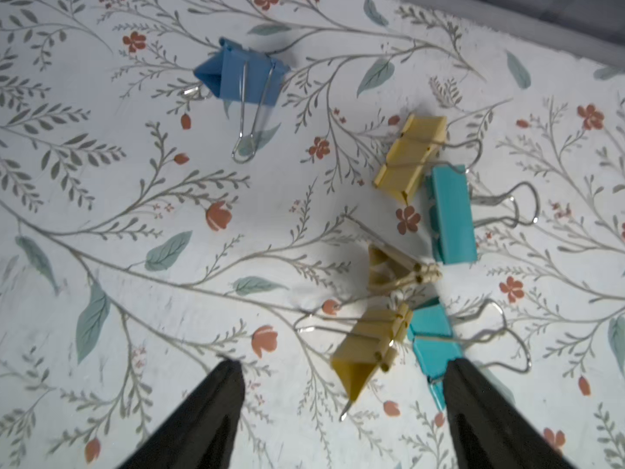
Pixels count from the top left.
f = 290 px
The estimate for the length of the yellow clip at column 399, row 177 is 52 millimetres.
